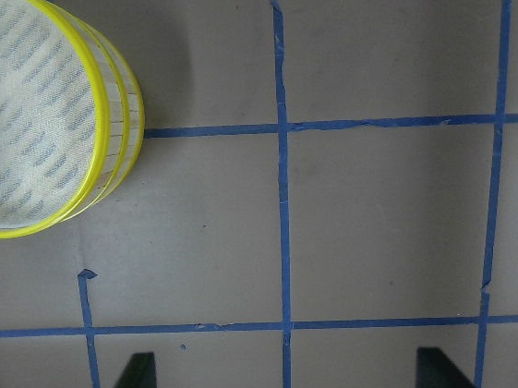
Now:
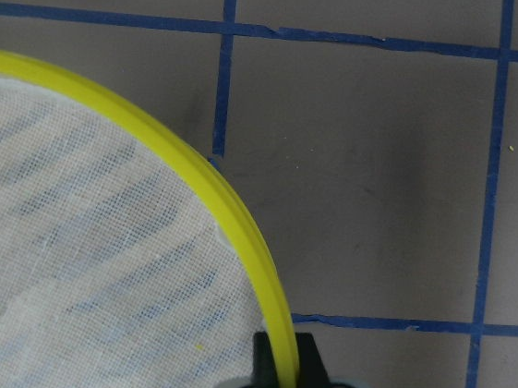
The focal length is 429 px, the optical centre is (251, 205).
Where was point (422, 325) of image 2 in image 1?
[453, 120]
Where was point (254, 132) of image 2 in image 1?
out of view
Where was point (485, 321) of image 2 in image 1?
[506, 112]
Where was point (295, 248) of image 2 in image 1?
[346, 67]
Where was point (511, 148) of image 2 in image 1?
out of view
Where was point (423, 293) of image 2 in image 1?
[452, 93]
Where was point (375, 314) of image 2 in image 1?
[414, 114]
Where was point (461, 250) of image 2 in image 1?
[483, 53]
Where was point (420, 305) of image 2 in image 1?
[451, 103]
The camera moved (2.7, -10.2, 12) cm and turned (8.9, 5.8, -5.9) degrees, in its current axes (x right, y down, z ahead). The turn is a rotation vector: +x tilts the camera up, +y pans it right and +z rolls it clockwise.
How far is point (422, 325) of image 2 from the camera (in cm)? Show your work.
In image 1: (453, 120)
Lens distortion: small
Without the rotation = (453, 120) rotated by (-8.9, -5.8, 5.9) degrees = (404, 207)
Shift in y = 207 - 325 = -118 px
Pixels from centre = 207 - 205 = 2 px
Depth = (focal length * move down - pixels from centre * move ahead) / shift = (429 * (-10.2) - 2 * 12) / (-118) = (-4375.8 - 24) / (-118) = -4399.8 / (-118) = 37.3 cm
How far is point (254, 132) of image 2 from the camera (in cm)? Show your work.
In image 1: out of view, so can't triangulate
Depth ≈ 35.5 cm
